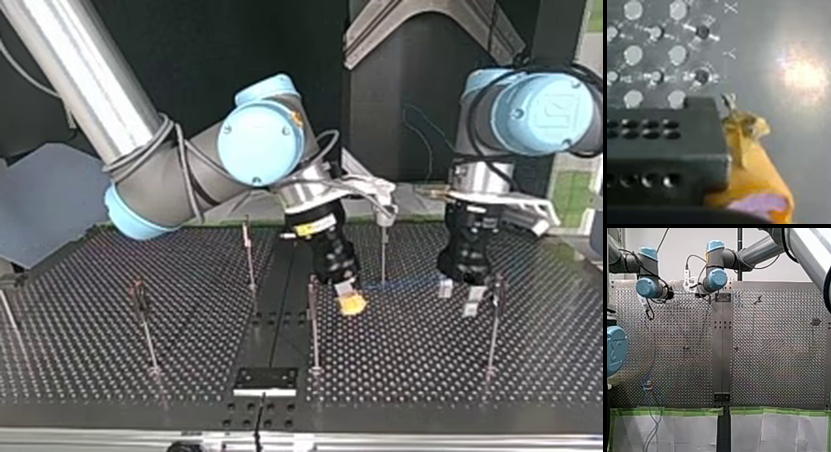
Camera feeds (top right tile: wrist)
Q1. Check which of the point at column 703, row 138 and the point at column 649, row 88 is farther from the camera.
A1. point at column 649, row 88

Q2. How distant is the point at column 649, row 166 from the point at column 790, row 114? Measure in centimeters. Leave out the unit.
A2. 19.9

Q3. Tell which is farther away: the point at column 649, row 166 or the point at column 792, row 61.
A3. point at column 792, row 61

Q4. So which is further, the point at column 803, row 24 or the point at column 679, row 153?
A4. point at column 803, row 24

